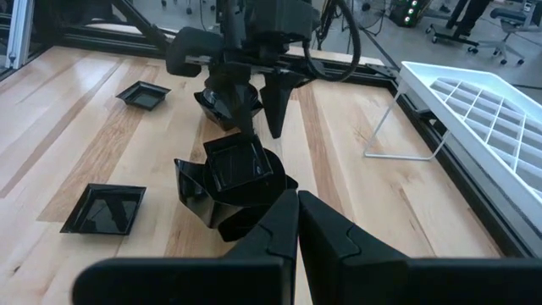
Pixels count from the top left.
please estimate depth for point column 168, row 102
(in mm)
469 mm
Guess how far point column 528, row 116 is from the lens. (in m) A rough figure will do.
0.31 m
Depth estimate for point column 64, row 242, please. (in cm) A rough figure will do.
27 cm
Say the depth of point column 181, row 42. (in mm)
266 mm
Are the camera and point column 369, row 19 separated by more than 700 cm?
nope
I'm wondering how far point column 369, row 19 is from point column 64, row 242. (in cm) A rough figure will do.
474 cm
